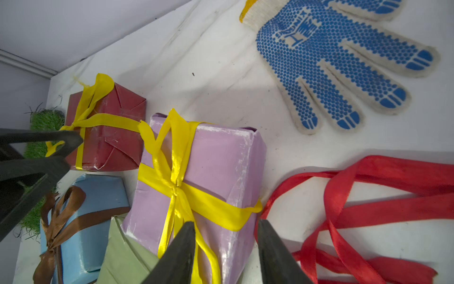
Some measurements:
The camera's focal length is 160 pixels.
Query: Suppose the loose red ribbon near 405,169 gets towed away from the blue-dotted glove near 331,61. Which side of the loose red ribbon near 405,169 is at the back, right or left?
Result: left
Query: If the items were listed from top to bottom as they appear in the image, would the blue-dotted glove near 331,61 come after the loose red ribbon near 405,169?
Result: no
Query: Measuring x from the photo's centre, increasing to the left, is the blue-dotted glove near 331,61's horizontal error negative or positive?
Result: negative
